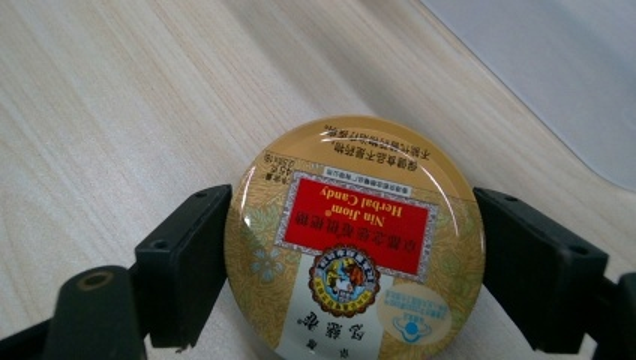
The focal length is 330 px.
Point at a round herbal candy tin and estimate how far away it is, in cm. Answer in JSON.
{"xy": [354, 233], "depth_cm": 8.8}
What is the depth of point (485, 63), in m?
0.125
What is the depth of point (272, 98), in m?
0.121
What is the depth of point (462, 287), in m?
0.085
